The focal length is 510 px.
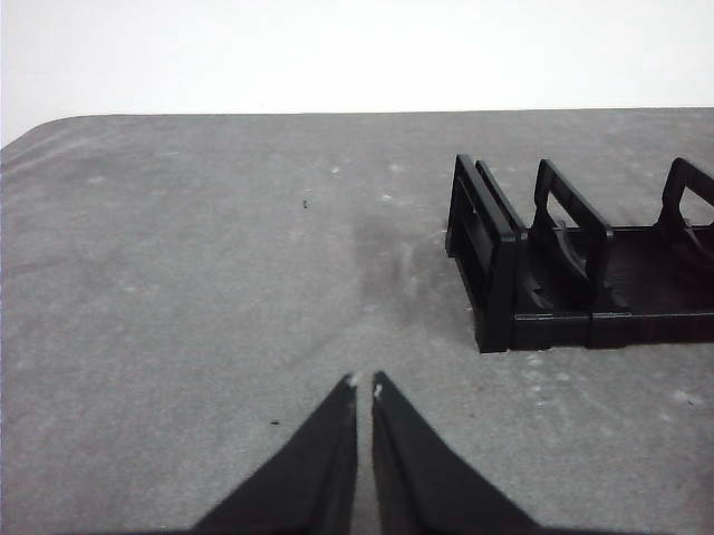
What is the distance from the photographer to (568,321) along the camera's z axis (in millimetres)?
297

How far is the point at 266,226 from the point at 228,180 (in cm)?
11.0

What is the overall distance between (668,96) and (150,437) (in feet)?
2.593

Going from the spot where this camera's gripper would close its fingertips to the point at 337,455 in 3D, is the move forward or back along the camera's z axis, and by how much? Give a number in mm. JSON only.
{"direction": "back", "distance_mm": 36}

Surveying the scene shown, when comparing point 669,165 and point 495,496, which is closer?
point 495,496

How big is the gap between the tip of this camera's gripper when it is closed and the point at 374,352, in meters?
0.178

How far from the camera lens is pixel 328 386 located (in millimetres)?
278

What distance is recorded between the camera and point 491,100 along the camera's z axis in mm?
711

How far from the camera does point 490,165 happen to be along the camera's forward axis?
54.4cm

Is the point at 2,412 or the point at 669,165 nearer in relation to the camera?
the point at 2,412

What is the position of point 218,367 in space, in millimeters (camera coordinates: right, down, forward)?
(-84, 57, 290)

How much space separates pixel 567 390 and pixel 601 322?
1.96 inches

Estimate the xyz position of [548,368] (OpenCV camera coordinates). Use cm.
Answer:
(10.4, 5.8, 29.1)

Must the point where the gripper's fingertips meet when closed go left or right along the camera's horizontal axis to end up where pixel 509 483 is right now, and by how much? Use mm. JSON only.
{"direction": "right", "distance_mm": 64}

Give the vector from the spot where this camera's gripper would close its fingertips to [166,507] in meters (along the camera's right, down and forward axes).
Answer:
(-0.086, 0.074, 0.096)

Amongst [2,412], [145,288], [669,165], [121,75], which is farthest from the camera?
[121,75]

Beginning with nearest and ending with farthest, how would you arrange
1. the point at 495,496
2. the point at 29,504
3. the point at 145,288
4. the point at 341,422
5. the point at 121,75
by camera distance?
the point at 495,496 < the point at 341,422 < the point at 29,504 < the point at 145,288 < the point at 121,75

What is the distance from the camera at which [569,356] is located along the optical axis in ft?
0.983

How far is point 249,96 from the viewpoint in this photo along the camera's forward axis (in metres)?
0.687

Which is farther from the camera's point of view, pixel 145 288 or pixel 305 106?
pixel 305 106

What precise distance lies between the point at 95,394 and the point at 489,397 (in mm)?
211

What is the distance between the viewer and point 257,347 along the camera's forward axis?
0.303 metres

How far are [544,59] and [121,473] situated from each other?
0.687 m

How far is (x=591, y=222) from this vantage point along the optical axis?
284 millimetres

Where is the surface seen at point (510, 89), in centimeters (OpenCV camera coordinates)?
(20.0, -24.7, 70.5)

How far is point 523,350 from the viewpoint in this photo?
303 mm

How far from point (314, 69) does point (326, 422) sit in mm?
650
